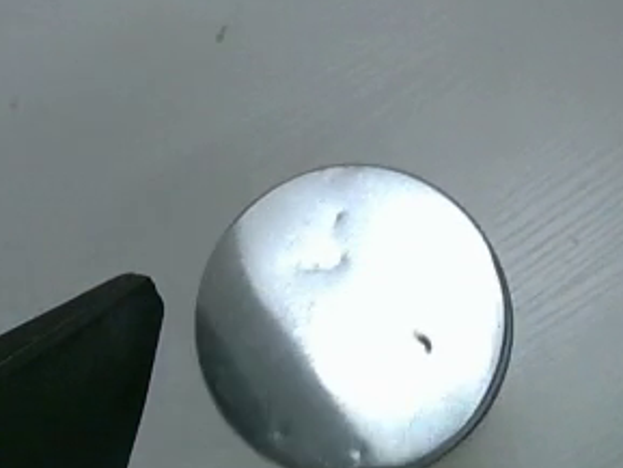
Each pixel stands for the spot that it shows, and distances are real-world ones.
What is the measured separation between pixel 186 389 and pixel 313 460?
0.17 metres

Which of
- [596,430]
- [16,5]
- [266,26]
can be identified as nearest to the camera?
[596,430]

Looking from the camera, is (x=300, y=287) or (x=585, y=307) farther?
(x=585, y=307)

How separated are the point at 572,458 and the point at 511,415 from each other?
0.079 ft

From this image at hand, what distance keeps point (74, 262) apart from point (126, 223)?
0.92 inches

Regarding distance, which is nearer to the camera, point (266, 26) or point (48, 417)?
point (48, 417)

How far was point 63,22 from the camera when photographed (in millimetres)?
354

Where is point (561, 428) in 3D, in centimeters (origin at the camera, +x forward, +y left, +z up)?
(28.1, -8.4, -6.5)

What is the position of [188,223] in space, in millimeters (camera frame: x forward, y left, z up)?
(323, 44, 4)

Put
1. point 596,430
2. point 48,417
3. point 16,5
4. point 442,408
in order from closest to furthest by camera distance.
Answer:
point 48,417 → point 442,408 → point 596,430 → point 16,5

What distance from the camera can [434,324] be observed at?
151mm

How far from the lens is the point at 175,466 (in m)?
0.30

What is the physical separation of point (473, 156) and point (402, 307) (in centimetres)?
16.8

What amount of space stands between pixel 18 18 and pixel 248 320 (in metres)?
0.25

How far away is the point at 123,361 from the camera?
13.8 centimetres

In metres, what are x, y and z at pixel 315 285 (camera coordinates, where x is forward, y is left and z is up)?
(0.156, -0.001, -0.009)

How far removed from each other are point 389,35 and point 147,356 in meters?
0.21

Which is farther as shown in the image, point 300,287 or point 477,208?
point 477,208

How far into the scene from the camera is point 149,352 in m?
0.15

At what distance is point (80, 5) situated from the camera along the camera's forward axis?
355 millimetres

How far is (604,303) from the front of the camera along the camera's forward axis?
0.29 meters

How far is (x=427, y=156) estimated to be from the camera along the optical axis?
312mm

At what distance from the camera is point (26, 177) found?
0.34 m
